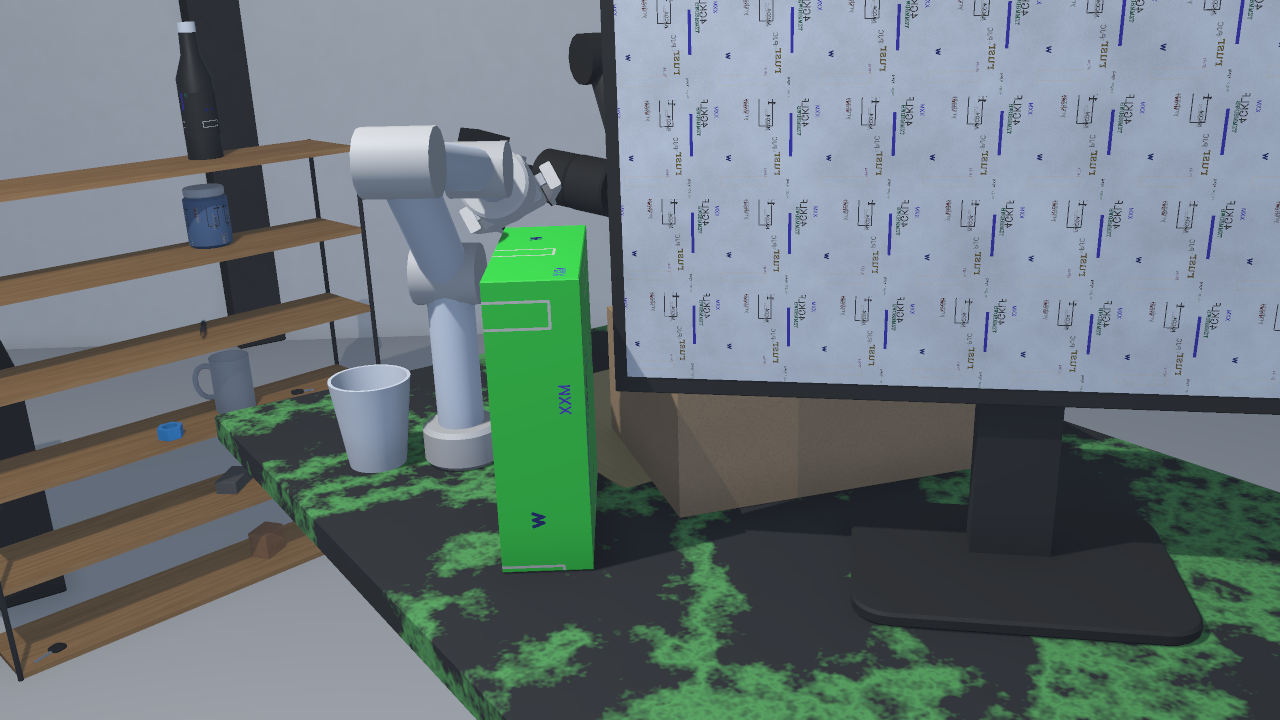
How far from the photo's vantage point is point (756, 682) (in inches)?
26.56

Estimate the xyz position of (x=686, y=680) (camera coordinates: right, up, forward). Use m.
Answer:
(0.028, -0.195, 0.679)

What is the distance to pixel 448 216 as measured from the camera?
87.8 cm

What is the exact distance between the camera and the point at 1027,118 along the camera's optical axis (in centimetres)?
68.6

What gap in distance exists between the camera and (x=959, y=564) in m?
0.781

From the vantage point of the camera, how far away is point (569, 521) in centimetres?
79.5

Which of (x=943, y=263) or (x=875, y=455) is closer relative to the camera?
(x=943, y=263)

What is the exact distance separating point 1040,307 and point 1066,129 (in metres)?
0.114

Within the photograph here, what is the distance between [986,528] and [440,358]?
0.467 metres

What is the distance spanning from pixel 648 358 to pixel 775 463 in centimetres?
17.2

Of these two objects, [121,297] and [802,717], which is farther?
[121,297]

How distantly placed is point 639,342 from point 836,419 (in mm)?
206

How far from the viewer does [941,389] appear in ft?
2.468

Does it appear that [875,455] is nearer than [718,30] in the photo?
No

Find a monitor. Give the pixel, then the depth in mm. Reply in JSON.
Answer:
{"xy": [958, 256], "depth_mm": 721}

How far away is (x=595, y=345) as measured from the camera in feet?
4.292

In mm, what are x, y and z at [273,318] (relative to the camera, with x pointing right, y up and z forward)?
(-693, 78, 2113)

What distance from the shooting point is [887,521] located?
2.774ft
